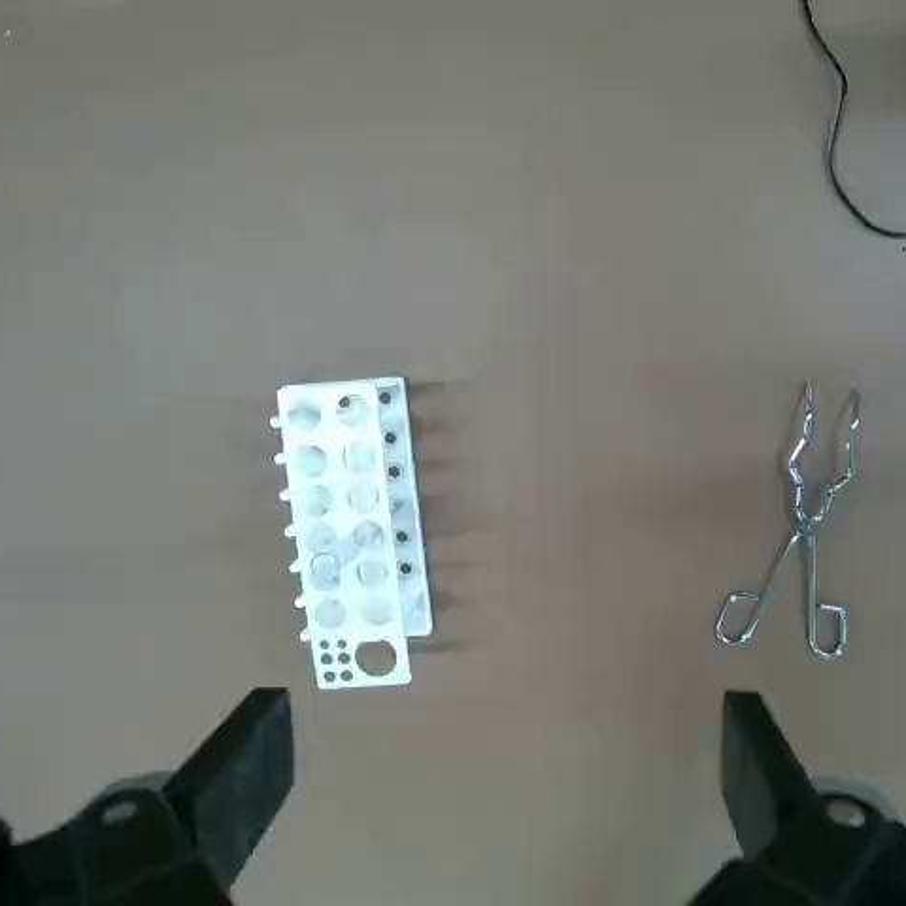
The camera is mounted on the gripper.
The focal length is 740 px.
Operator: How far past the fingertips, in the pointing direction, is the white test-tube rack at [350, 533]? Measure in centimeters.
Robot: 35.9 centimeters.
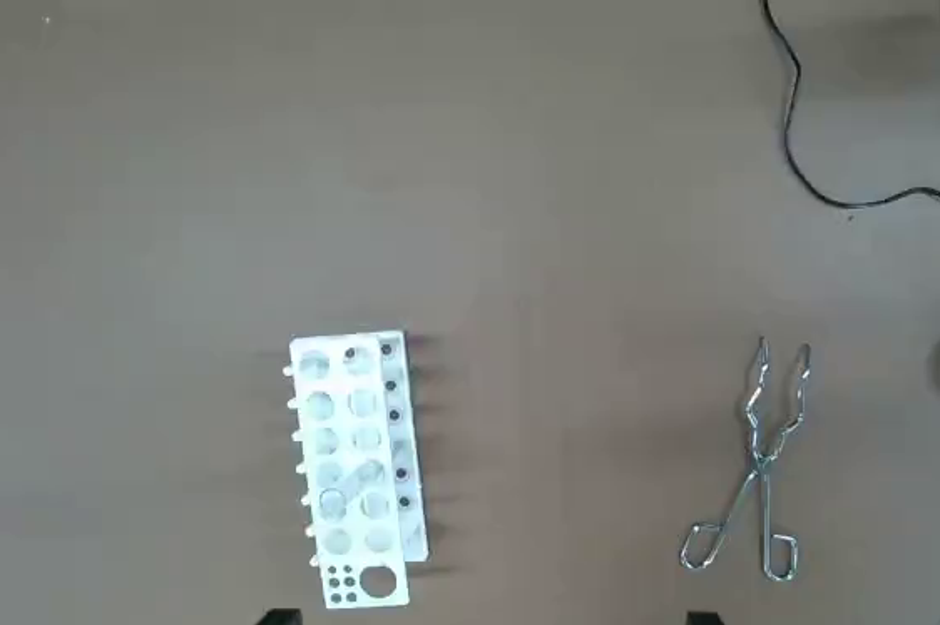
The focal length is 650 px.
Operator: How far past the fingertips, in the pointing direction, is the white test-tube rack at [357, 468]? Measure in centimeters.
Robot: 35.5 centimeters.
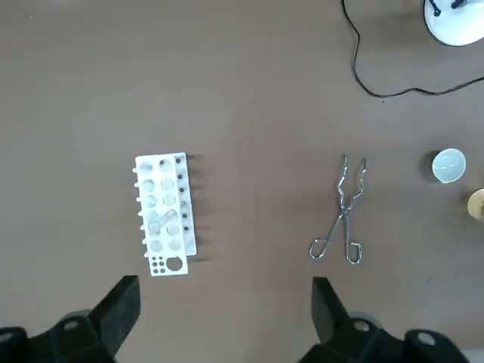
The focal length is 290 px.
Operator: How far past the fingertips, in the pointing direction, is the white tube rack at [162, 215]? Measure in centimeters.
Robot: 36.6 centimeters.
